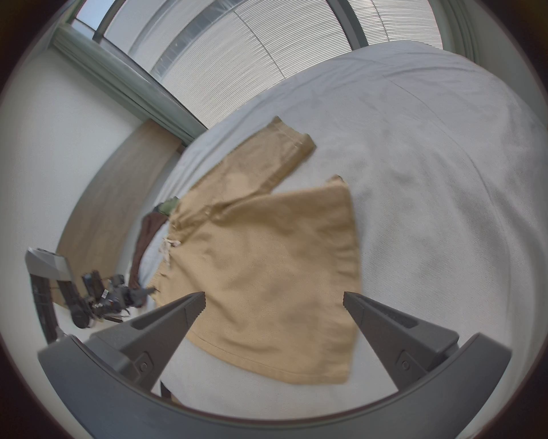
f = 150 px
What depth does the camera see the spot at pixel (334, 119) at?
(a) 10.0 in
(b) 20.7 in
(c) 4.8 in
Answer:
(a) 10.0 in
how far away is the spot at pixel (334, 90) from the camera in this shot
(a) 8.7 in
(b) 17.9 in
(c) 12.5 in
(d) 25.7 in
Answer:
(c) 12.5 in
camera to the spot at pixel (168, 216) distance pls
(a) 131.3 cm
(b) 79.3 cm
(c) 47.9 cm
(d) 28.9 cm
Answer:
(c) 47.9 cm
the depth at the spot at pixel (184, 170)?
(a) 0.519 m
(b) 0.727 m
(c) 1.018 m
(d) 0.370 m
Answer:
(b) 0.727 m
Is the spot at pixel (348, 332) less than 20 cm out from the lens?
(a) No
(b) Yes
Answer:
(b) Yes
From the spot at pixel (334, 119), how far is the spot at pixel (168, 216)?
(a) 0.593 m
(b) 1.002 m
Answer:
(a) 0.593 m
